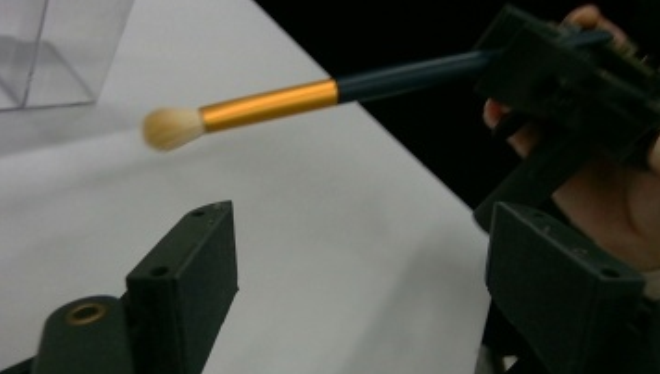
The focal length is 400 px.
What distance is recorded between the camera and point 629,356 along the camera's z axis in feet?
0.218

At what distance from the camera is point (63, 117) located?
0.221 meters

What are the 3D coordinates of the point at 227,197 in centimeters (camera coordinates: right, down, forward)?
(-6.5, 0.7, 25.6)

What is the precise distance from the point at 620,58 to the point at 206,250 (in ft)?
0.611

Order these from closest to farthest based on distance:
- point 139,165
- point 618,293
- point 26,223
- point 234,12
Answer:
point 618,293, point 26,223, point 139,165, point 234,12

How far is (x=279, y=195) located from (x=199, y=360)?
21.5 cm

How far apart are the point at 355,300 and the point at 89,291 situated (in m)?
0.153

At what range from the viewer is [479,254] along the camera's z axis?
0.420 m

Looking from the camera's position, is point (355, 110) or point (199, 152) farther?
point (355, 110)

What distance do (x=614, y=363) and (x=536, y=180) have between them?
15.5cm

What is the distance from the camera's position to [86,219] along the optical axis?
7.42 inches

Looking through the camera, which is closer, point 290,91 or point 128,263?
point 290,91

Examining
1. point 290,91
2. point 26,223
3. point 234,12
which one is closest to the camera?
point 290,91

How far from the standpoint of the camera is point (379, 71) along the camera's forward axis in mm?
119

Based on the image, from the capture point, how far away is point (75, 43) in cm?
20.0

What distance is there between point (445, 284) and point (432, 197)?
127 millimetres

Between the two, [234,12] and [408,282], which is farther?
[234,12]

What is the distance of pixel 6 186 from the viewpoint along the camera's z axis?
0.580ft

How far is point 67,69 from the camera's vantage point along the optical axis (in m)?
0.209

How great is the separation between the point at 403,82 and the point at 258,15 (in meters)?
0.441

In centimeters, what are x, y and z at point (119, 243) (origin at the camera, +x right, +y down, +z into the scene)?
(-10.0, 2.7, 19.0)

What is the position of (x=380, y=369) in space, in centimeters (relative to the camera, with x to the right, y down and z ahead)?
(3.0, 10.8, 23.3)

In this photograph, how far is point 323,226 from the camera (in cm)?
29.4
